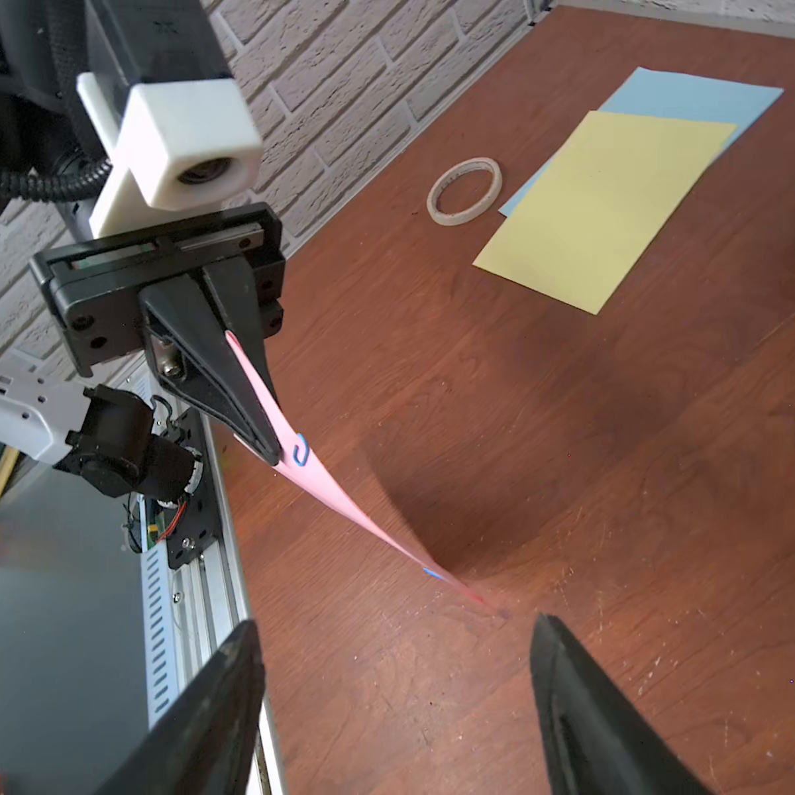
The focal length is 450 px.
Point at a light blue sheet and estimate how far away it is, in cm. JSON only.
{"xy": [668, 95], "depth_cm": 44.4}
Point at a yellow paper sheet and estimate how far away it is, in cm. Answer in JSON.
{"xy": [623, 172], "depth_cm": 42.8}
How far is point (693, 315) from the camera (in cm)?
33.7
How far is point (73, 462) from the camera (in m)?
0.441
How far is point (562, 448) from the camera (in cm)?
34.1
